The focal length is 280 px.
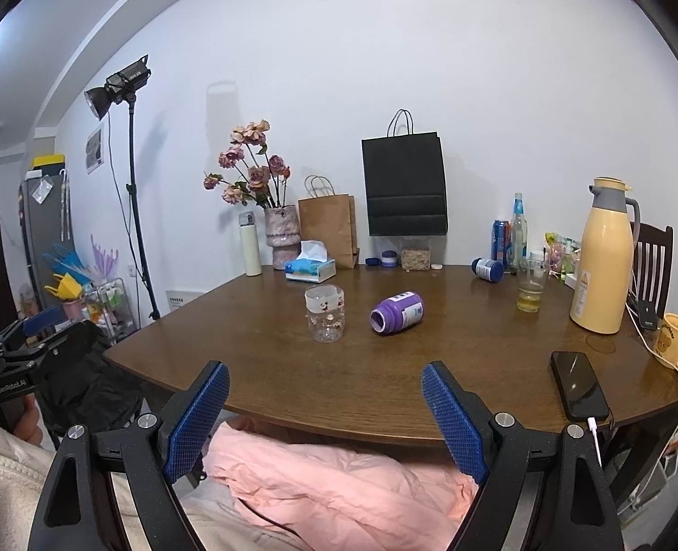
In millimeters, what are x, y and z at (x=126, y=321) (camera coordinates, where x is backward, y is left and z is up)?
(-1626, 1581, -333)

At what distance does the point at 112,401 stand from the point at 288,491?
102.5 cm

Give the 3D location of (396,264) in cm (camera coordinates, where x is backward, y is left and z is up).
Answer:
(-98.1, -20.4, 3.8)

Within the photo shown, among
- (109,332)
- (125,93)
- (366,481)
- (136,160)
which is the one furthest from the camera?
(109,332)

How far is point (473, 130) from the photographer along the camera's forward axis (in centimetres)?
79.1

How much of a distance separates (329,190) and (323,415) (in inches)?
33.72

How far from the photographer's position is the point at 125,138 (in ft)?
4.084

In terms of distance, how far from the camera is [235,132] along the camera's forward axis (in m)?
0.833

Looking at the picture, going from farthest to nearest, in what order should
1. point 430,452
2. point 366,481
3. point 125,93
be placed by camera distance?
1. point 125,93
2. point 430,452
3. point 366,481

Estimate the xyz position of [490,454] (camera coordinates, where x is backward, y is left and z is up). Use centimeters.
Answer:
(-5.9, -4.4, -5.0)

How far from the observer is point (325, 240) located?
3.300 feet

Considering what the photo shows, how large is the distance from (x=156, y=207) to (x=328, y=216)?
1048mm

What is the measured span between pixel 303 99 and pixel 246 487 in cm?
116.7

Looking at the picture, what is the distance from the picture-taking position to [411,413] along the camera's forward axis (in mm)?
302

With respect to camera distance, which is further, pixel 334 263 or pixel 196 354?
pixel 334 263

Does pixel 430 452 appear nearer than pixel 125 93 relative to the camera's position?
Yes

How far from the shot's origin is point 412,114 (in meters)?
0.839

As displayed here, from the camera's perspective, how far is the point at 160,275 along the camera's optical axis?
4.718ft

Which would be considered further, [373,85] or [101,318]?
[101,318]

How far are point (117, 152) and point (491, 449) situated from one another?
2149 millimetres

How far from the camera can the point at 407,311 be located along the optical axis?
1.614ft

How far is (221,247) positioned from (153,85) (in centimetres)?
114.9

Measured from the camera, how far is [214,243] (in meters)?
1.247
